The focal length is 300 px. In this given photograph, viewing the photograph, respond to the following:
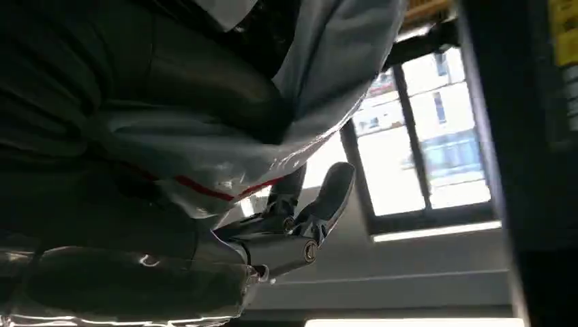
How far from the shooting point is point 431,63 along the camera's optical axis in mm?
2667

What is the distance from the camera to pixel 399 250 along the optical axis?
282.5cm

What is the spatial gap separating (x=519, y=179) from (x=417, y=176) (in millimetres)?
2663

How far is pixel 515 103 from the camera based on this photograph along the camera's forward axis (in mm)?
302

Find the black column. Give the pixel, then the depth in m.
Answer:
(532, 135), 0.303 m

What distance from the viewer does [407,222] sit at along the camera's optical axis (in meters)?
2.84

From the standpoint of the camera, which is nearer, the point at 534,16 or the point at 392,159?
the point at 534,16

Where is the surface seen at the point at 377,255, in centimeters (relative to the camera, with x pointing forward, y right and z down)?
(289.6, 87.0, 88.4)

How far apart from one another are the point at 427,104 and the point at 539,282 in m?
2.67

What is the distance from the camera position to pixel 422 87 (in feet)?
8.91

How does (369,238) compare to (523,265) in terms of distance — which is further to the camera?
(369,238)

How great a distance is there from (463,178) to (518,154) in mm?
2751

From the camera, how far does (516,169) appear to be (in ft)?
1.04

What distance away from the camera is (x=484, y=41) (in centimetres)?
29.9

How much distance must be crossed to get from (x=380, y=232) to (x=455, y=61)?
173.0cm

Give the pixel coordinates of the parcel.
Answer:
(321, 74)

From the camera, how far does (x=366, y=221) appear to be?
292.2cm

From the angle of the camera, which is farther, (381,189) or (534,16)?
(381,189)

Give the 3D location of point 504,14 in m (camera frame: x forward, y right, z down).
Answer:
(0.288, 0.211, -0.149)
